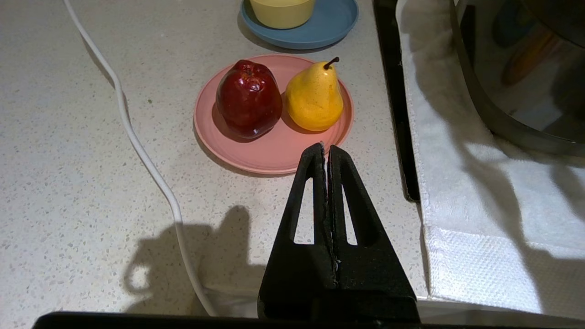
Need the camera-distance difference: the spot at pixel (253, 39) minus the pink plate at (274, 153).
A) 17 centimeters
B) 40 centimeters
C) 11 centimeters
D) 26 centimeters
Answer: C
Out of the spot at pixel (117, 45) and the spot at pixel (185, 175), which one is the farther away?
A) the spot at pixel (117, 45)
B) the spot at pixel (185, 175)
Answer: A
So how far is the spot at pixel (253, 39) from the spot at pixel (506, 160)?
A) 37 centimeters
B) 23 centimeters
C) 14 centimeters
D) 62 centimeters
Answer: A
Which sits closer to the camera, the spot at pixel (580, 291) or the spot at pixel (506, 160), in this frame?
A) the spot at pixel (506, 160)
B) the spot at pixel (580, 291)
Answer: B
I'm checking: the spot at pixel (138, 201) further than 60 centimeters from the camera?
A) Yes
B) No
Answer: B
The spot at pixel (90, 198) to the pink plate at (274, 153), how far?
A) 37 centimeters
B) 20 centimeters
Answer: B
So how far away from us is the spot at pixel (90, 198) in this picture?
A) 31 centimeters
B) 49 centimeters
Answer: A
